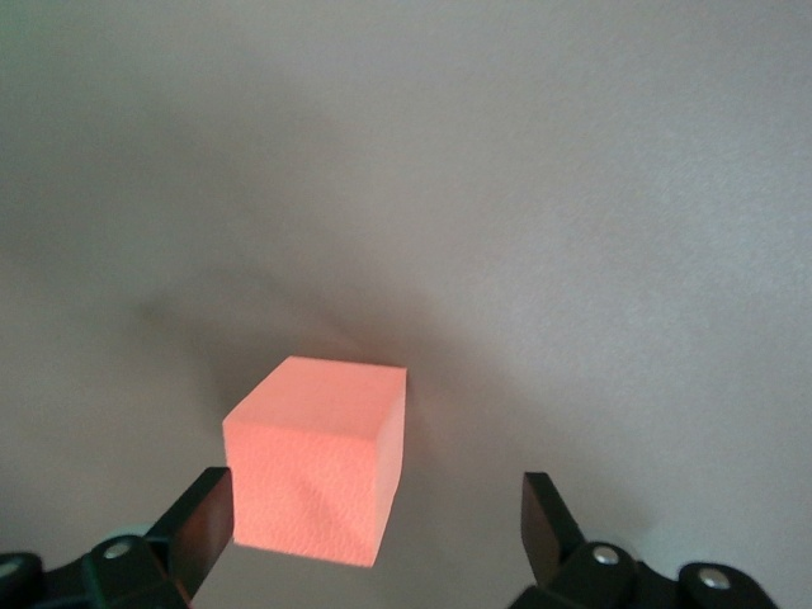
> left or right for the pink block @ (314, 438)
It's left for the pink block @ (314, 438).
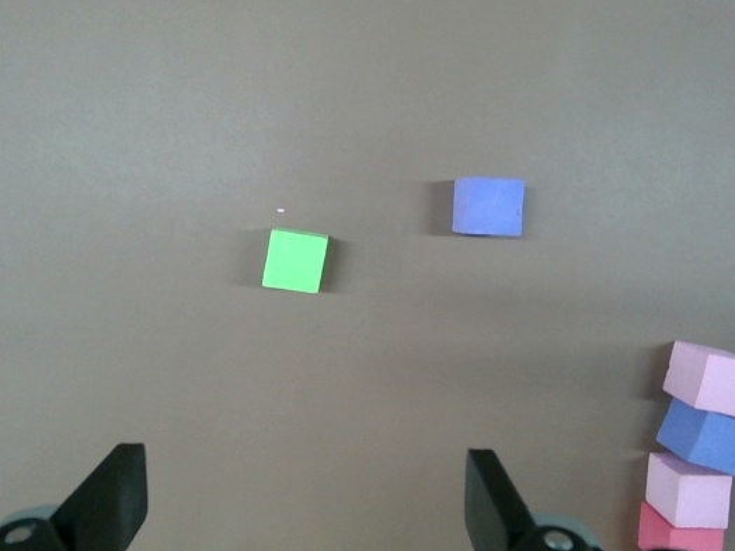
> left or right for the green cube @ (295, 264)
It's left for the green cube @ (295, 264).
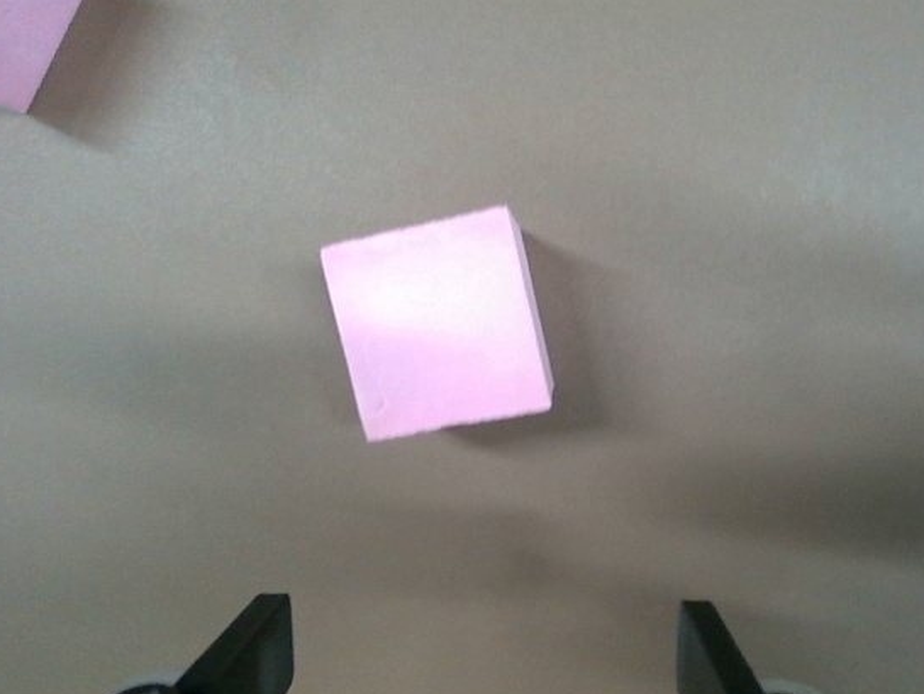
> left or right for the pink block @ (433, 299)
It's left for the pink block @ (433, 299).
